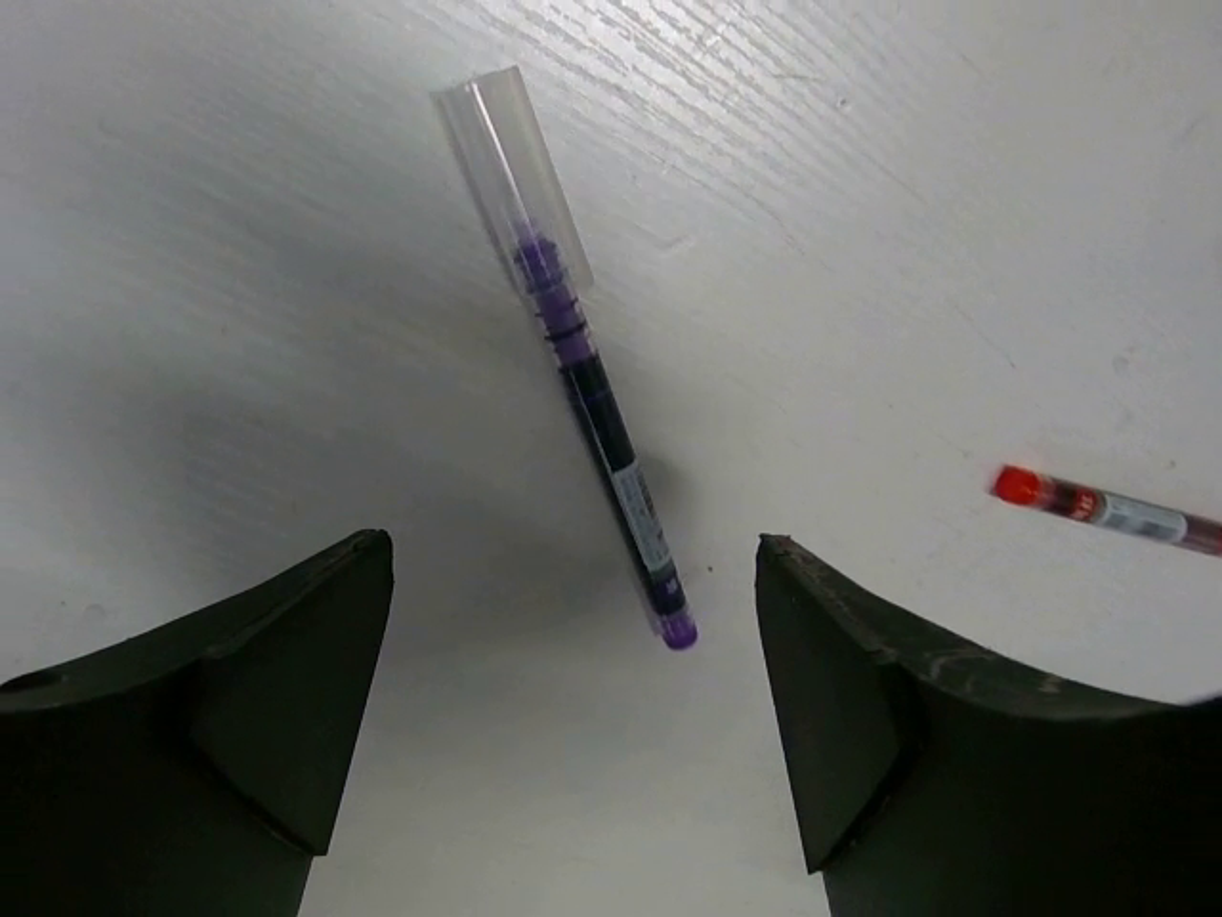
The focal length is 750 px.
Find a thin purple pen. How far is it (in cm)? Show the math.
Location: (594, 409)
Edge pixels: (474, 79), (686, 646)
Apparent span = √((686 - 474)² + (646 - 79)²) = 605 px
True span ≈ 13.9 cm
Depth = focal length × true span / apparent span = 750 × 13.9 / 605 = 17.2 cm
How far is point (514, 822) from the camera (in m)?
0.23
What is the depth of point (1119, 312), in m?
0.18
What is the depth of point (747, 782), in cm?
23.6
